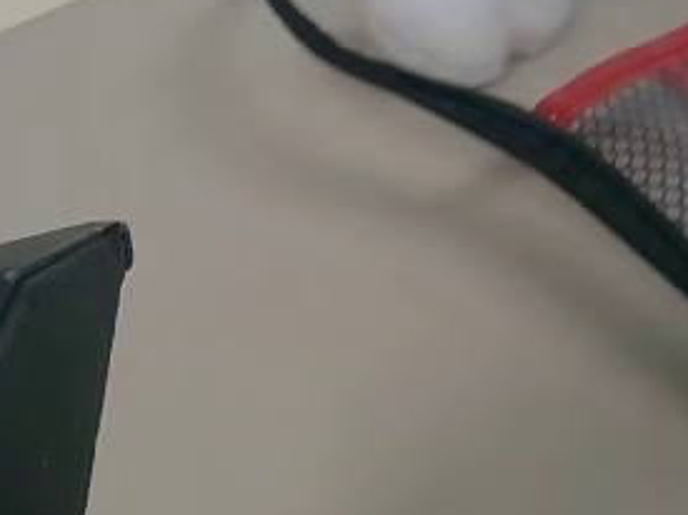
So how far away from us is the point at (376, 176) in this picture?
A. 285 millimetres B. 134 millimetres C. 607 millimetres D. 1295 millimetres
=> A
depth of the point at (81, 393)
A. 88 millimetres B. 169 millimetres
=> A
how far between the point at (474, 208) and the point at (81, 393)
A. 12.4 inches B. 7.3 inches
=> B
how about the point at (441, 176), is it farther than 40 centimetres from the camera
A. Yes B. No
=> B
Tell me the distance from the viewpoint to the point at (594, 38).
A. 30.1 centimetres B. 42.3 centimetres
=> A
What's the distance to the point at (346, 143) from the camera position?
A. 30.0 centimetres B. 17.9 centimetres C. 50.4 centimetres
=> A
